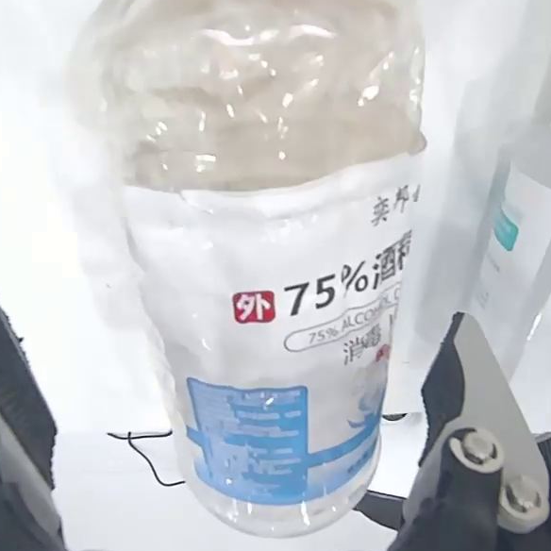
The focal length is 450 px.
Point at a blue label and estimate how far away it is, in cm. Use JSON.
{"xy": [254, 439], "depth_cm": 10.3}
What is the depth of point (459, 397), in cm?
10.2
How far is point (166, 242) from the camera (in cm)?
7.7
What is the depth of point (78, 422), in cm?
21.3
